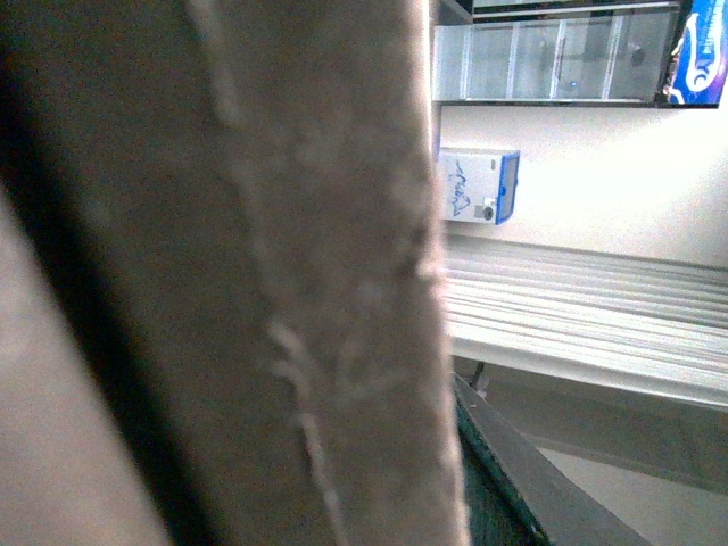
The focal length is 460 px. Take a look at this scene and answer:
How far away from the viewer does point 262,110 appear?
5.6cm

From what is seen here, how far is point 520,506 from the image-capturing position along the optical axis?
6.4 cm

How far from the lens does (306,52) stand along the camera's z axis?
55 millimetres

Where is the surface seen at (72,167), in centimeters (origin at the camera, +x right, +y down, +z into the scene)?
(-3.7, -1.4, 5.7)

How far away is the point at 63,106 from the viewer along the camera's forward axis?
5.5cm

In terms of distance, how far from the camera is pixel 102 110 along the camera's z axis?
0.180 feet

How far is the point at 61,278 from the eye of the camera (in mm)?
60

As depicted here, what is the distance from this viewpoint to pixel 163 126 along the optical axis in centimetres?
5.6

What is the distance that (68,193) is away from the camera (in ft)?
0.188

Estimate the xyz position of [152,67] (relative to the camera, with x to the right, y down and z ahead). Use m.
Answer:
(-0.025, -0.025, 0.054)

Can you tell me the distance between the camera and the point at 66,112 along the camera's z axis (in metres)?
0.055

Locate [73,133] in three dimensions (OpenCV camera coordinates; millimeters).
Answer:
(-36, -18, 55)
